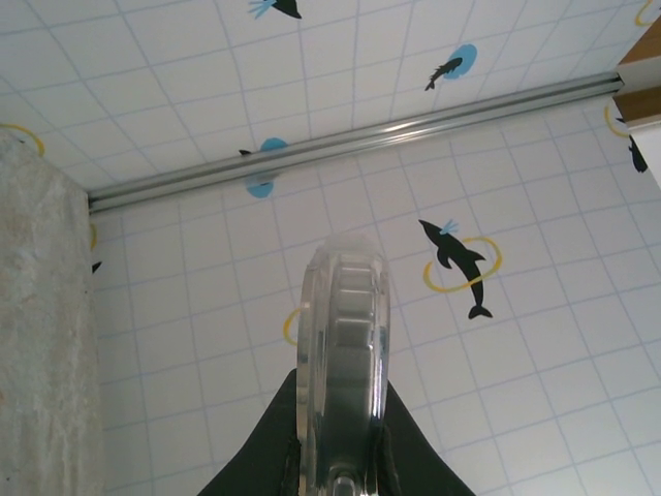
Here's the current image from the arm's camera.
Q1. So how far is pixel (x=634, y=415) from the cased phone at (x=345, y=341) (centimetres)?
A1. About 72.3cm.

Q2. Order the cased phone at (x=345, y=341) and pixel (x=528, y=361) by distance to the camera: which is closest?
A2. The cased phone at (x=345, y=341).

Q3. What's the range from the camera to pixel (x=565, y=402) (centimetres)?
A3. About 59.8cm.

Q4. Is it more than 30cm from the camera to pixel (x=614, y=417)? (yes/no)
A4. Yes.

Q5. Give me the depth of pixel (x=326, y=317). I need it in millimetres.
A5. About 75mm.

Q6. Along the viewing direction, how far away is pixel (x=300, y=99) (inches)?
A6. About 23.5in.

